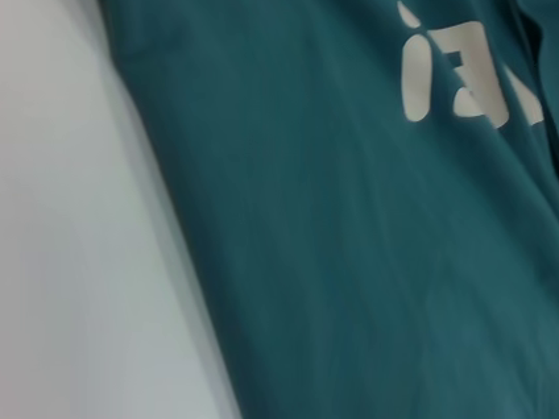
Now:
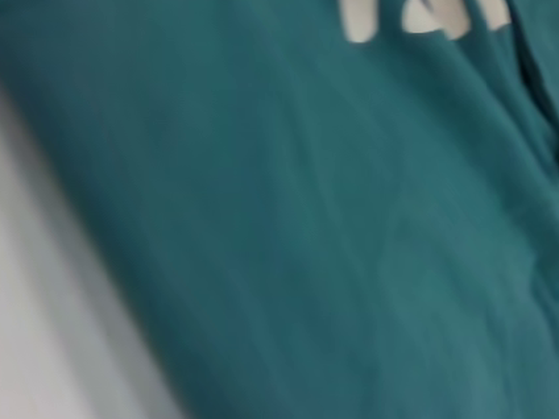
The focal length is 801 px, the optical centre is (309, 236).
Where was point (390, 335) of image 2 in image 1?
[437, 365]
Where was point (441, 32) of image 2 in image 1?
[485, 118]
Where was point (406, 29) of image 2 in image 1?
[457, 113]
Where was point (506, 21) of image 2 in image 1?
[541, 119]
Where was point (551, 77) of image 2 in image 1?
out of view
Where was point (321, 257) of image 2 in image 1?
[381, 287]
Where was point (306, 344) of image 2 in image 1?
[367, 356]
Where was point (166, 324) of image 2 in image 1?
[258, 318]
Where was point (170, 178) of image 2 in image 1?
[266, 203]
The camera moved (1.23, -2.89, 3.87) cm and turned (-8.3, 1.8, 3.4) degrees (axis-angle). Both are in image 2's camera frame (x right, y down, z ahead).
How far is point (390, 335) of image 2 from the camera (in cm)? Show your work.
Match in image 1: (437, 365)
Lens distortion: small
Corrected for the turn = (437, 365) rotated by (8.3, -1.8, -3.4) degrees = (414, 241)
Parallax in y = 241 - 335 = -94 px
Pixels from centre = 241 - 236 = 5 px
Depth = (focal length * move down - pixels from centre * move ahead) / parallax = (801 * (-2.89) - 5 * 3.87) / (-94) = (-2314.89 - 19.35) / (-94) = -2334.24 / (-94) = 24.8 cm
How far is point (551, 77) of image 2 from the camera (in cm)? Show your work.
Match in image 1: out of view, so can't triangulate
Estimated depth ~ 41.6 cm
